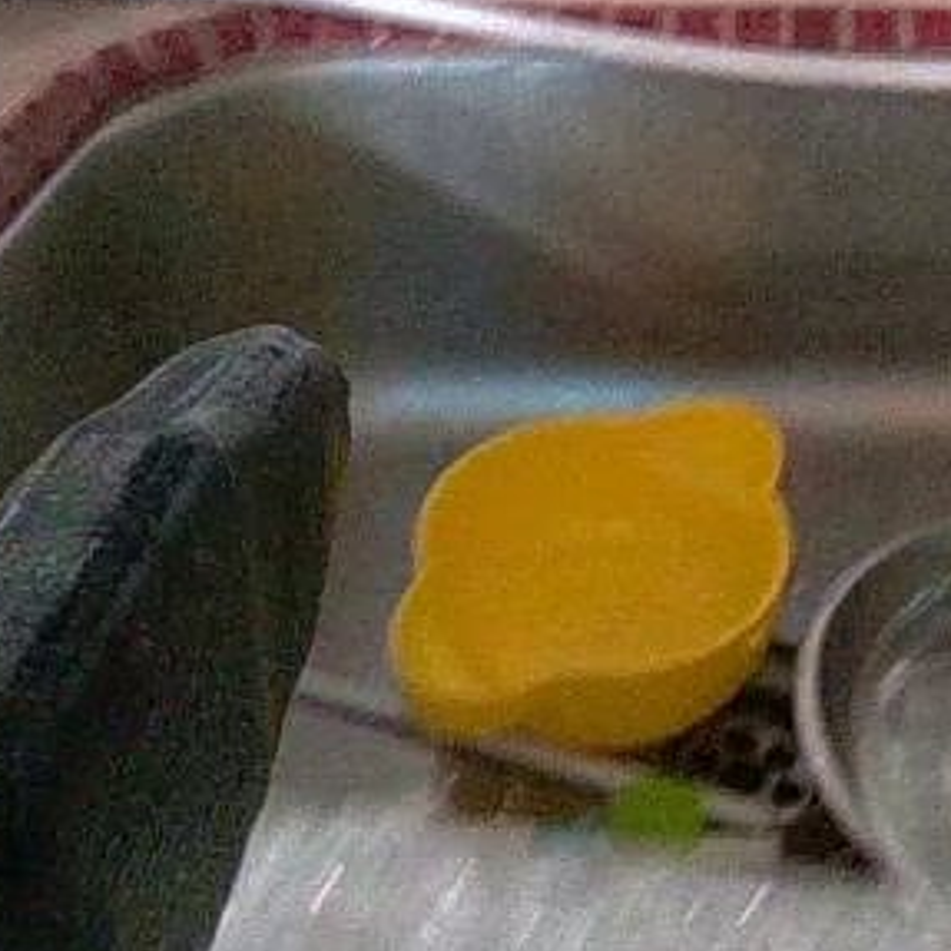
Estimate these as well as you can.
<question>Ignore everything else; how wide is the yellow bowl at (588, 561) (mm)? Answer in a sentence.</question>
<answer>Width-wise, the yellow bowl at (588, 561) comes in at 99mm.</answer>
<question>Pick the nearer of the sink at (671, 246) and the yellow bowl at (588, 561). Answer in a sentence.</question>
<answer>Of the sink at (671, 246) and the yellow bowl at (588, 561), the lower depth value goes to the yellow bowl.</answer>
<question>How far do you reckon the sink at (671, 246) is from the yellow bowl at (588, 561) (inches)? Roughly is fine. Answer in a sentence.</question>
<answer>Going straight from the sink at (671, 246) to the yellow bowl at (588, 561) covers 5in.</answer>
